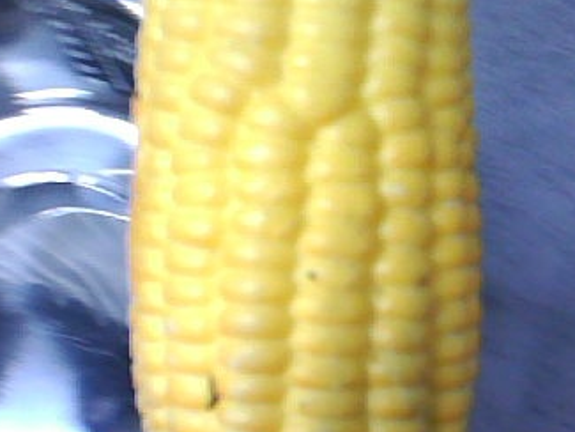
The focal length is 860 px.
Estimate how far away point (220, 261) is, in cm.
9.3
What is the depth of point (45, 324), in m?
0.358
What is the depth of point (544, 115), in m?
0.400
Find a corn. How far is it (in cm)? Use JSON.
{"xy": [305, 234], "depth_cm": 9.1}
